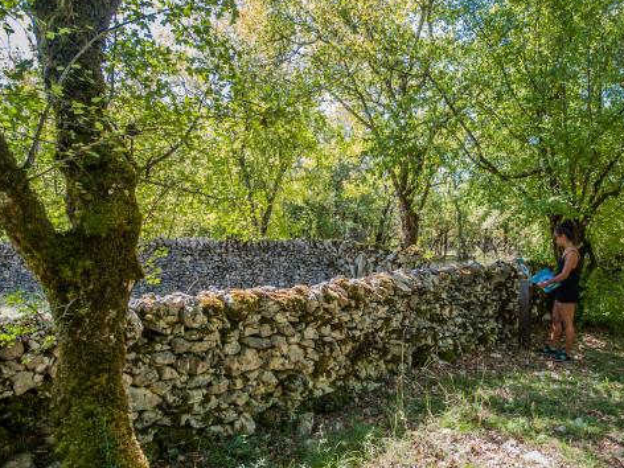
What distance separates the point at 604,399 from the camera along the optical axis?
495cm

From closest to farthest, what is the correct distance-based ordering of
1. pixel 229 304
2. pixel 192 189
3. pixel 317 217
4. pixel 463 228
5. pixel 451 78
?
pixel 192 189
pixel 229 304
pixel 451 78
pixel 317 217
pixel 463 228

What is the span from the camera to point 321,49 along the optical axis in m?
13.9

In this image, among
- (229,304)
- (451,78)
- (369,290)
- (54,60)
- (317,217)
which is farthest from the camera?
(317,217)

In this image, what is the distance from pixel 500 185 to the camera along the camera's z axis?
29.0 feet

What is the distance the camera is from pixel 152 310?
440 centimetres

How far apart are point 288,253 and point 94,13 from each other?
11.7 metres

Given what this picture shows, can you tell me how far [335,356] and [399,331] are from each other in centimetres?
138

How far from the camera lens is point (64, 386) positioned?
315 centimetres

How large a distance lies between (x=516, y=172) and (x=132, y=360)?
867 centimetres

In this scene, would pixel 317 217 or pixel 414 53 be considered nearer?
pixel 414 53

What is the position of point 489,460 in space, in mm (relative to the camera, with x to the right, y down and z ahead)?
(1644, 2098, 3555)

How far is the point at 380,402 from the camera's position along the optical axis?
17.6 feet

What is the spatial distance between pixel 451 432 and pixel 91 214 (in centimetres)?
386

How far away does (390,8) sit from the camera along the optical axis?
1276 centimetres

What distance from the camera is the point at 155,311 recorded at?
4.41 metres

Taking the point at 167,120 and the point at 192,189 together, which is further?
the point at 192,189

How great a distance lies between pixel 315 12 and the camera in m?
13.8

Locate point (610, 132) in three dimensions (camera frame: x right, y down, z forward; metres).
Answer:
(5.71, -1.93, 7.48)

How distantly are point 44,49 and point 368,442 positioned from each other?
425 centimetres

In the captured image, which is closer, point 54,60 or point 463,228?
point 54,60

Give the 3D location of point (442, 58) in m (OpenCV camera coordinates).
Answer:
(3.10, -4.11, 9.72)

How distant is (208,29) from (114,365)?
2597 mm
